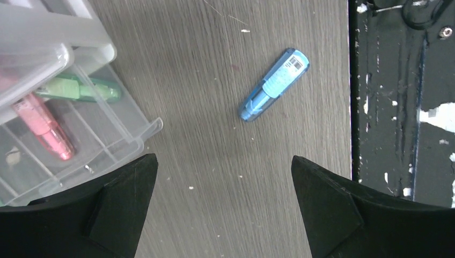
For the blue pen at (291, 65), the width is 24 millimetres.
In this image, the depth of the blue pen at (291, 65) is roughly 217 millimetres.
From one end to the other, the blue pen at (291, 65) is roughly 84 millimetres.
